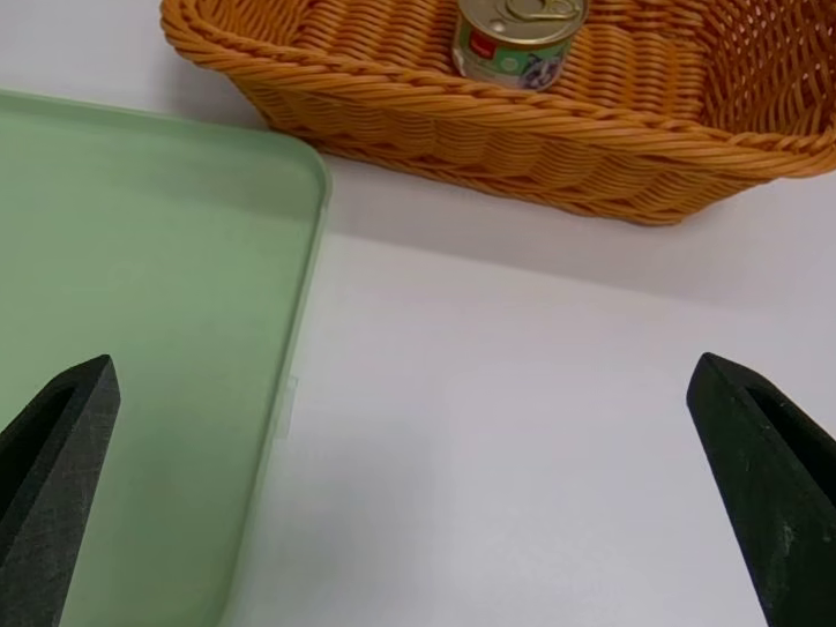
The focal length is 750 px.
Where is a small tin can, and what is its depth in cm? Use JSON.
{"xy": [512, 50], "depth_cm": 36.9}
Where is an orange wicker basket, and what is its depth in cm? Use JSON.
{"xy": [702, 104], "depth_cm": 39.8}
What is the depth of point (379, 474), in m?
0.324
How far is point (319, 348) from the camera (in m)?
0.349
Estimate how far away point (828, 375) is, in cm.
34.8
